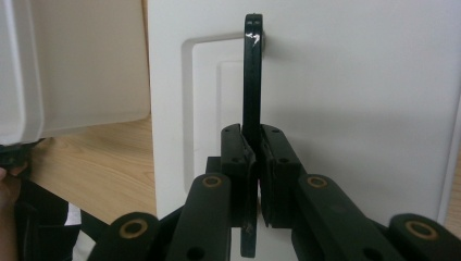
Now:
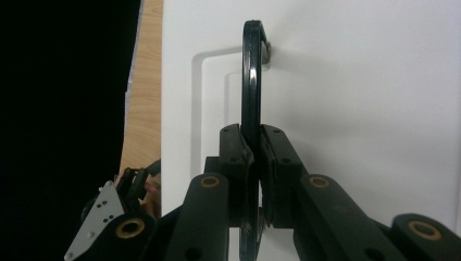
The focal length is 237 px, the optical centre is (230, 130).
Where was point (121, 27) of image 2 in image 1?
out of view
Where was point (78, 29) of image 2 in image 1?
out of view
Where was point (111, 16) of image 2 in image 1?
out of view
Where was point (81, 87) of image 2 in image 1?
out of view
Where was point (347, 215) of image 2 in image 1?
on the gripper
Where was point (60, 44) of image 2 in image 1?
out of view
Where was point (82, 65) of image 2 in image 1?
out of view
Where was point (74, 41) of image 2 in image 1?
out of view
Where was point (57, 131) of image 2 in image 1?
out of view
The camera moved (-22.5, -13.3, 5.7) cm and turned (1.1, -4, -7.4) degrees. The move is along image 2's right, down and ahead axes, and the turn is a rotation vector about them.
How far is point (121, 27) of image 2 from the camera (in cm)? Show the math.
Match in image 1: out of view, so can't triangulate
Depth by eye ≈ 54.2 cm
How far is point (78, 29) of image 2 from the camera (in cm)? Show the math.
Match in image 1: out of view, so can't triangulate
Depth by eye ≈ 48.9 cm
